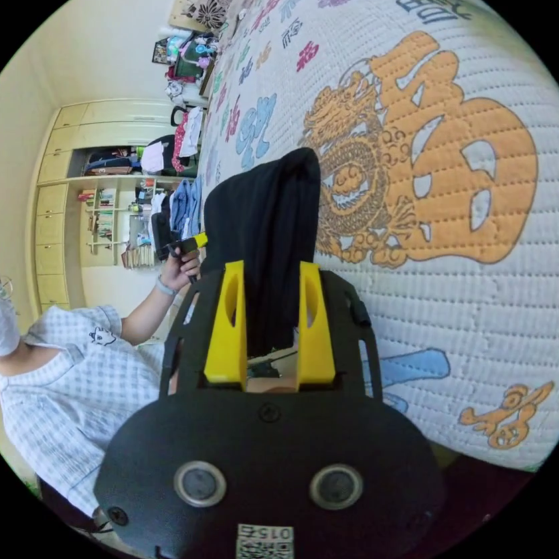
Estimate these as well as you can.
Input: the camera and the surface at x=328, y=268 less than 7 centimeters apart?
Output: nope
Input: the camera and the surface at x=296, y=175 less than 8 centimeters apart?
Output: nope
Input: the camera and the surface at x=158, y=140 less than 60 centimeters apart?
Output: nope
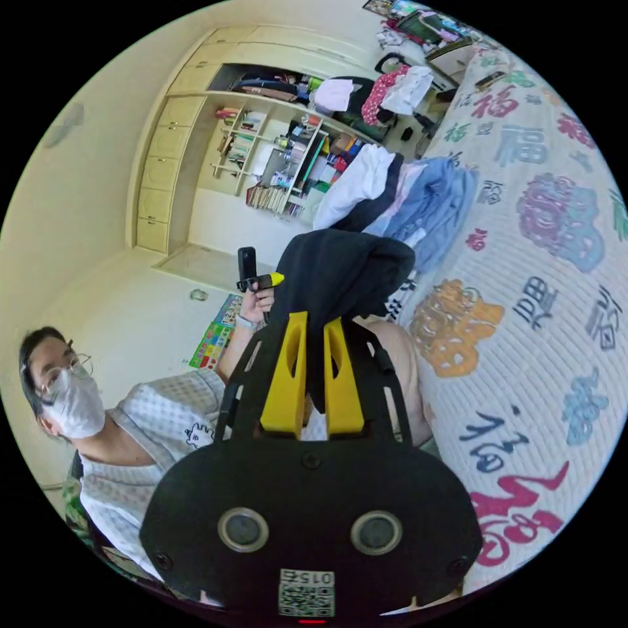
Input: the camera and the surface at x=404, y=215 less than 10 centimeters apart?
Output: nope
Input: the camera and the surface at x=471, y=392 less than 37 centimeters apart?
Output: yep
Input: the camera and the surface at x=332, y=171 less than 90 centimeters apart?
Output: nope
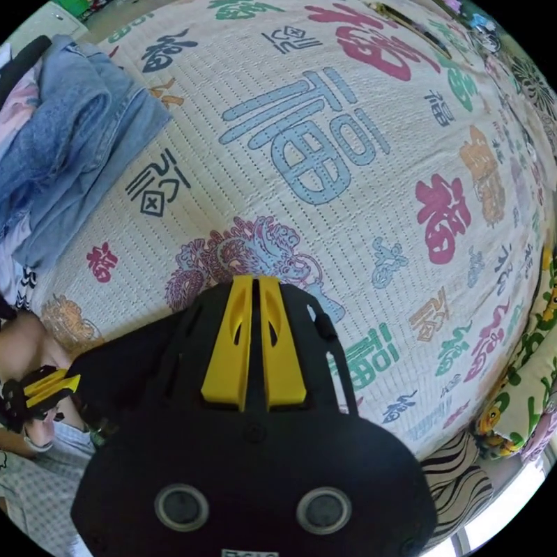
Input: the camera and the surface at x=363, y=338 less than 9.3 centimeters apart?
Output: nope
Input: the camera and the surface at x=238, y=261 less than 20 centimeters apart?
Output: yep
Input: the camera and the surface at x=189, y=221 less than 30 centimeters apart?
Output: yep
